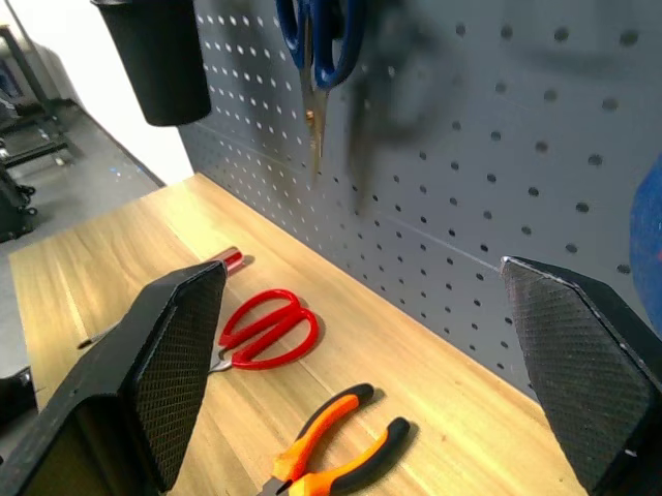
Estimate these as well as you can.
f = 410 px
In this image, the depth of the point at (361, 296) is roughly 15.9 inches.
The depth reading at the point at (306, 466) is 10.8 inches.
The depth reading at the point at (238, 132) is 18.6 inches.
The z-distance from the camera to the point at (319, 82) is 9.3 inches.
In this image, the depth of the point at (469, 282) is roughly 11.2 inches.
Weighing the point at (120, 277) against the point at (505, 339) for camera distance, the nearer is the point at (505, 339).
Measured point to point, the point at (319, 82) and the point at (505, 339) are 8.3 inches apart.
